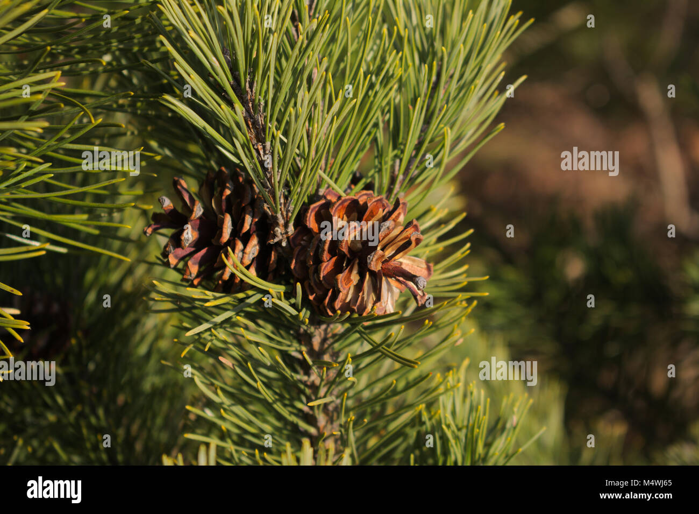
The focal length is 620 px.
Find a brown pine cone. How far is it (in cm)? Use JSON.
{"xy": [355, 254], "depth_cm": 20.8}
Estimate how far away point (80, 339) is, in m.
0.279
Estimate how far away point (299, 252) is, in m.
0.211
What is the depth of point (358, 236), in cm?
20.5
